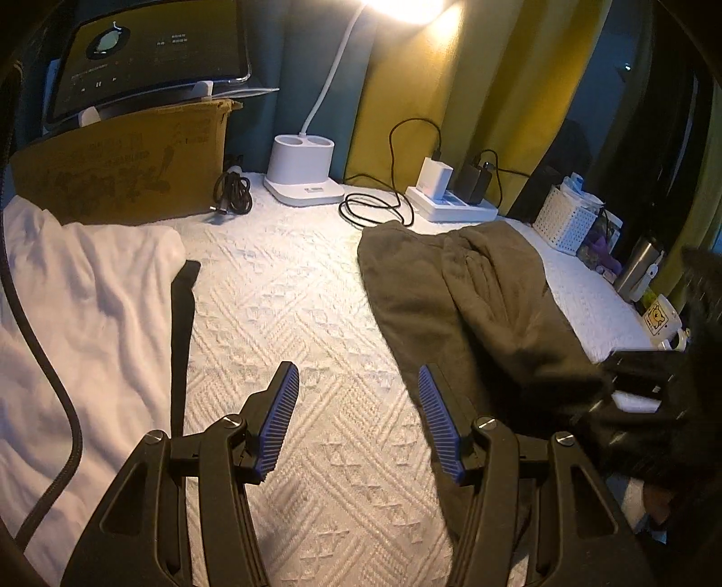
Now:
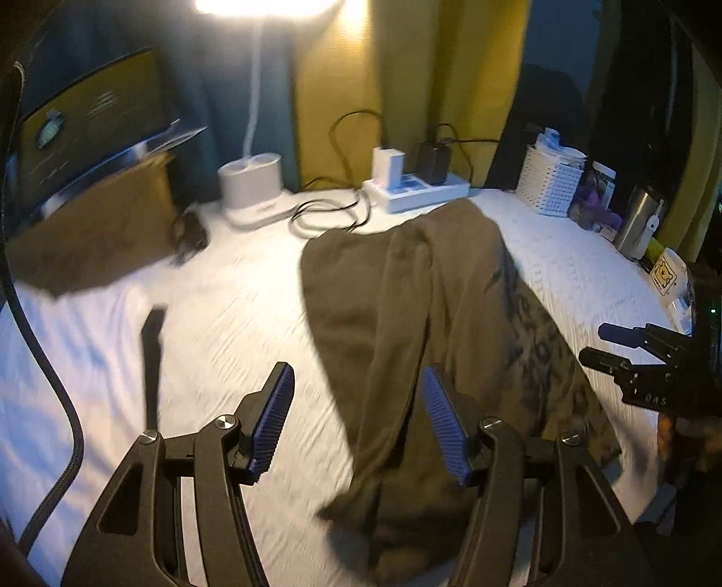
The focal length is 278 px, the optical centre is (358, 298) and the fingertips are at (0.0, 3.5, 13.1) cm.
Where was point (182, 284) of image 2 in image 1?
[222, 243]
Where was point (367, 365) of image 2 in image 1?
[435, 353]
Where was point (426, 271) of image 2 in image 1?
[478, 278]
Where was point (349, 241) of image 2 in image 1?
[407, 236]
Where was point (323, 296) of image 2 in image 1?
[386, 282]
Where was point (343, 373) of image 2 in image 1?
[409, 358]
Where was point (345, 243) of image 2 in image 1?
[404, 237]
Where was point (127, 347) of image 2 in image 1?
[153, 299]
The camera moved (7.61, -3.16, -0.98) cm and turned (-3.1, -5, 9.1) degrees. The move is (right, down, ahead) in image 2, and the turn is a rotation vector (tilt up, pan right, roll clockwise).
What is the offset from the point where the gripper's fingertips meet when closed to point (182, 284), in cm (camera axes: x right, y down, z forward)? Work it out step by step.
Same point in image 1: (222, 243)
Lens distortion: too large to triangulate
Depth ≈ 26.6 cm
Right of the camera ≈ -19.7 cm
Down from the camera ≈ -1.5 cm
Offset = (right, down, depth) - fingertips = (-19.7, -1.5, 26.6) - (0.0, 3.5, 13.1) = (-19.7, -5.0, 13.5) cm
Would closing now pinch that exact spot? no
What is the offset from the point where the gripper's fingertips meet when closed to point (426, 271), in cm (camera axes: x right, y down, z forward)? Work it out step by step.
Same point in image 1: (478, 278)
Lens distortion: too large to triangulate
Depth ≈ 27.3 cm
Right of the camera ≈ 6.9 cm
Down from the camera ≈ -2.7 cm
Offset = (right, down, depth) - fingertips = (6.9, -2.7, 27.3) - (0.0, 3.5, 13.1) = (6.9, -6.2, 14.2) cm
Would closing now pinch that exact spot? no
